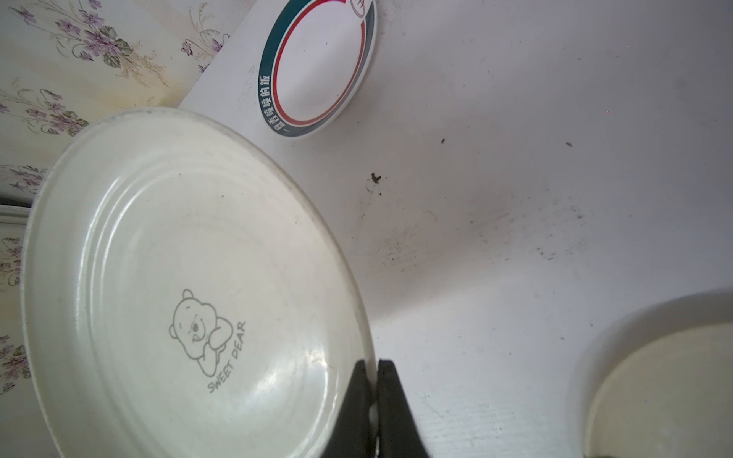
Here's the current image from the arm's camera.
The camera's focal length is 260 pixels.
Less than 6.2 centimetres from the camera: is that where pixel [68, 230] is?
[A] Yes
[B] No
[B]
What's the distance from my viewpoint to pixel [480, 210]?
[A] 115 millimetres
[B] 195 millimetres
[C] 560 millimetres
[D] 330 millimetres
[B]
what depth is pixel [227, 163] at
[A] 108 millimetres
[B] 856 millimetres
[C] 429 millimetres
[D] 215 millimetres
[A]
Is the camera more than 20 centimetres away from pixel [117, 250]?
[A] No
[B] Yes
[A]
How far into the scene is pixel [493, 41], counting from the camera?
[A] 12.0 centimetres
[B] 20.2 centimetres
[B]
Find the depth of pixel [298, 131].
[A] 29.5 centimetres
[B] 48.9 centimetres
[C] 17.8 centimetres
[A]
